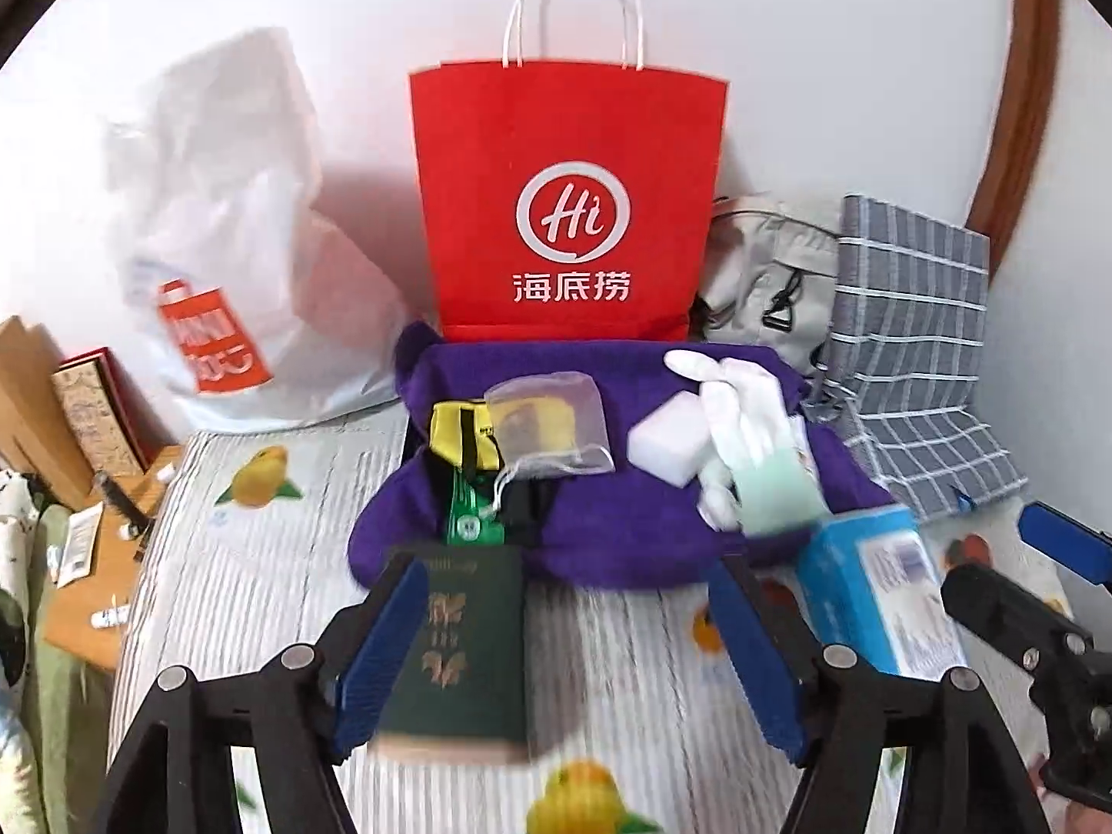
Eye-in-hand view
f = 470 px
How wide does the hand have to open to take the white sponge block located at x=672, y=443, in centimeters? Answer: 6.2 centimeters, roughly.
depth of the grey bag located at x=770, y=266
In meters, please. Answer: 0.397 meters or so.
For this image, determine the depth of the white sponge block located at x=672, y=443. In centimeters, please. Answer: It's roughly 33.8 centimeters from the lens.
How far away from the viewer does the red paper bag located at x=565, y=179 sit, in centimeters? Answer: About 30.7 centimeters.
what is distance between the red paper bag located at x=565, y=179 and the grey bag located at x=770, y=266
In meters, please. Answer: roughly 0.214 meters
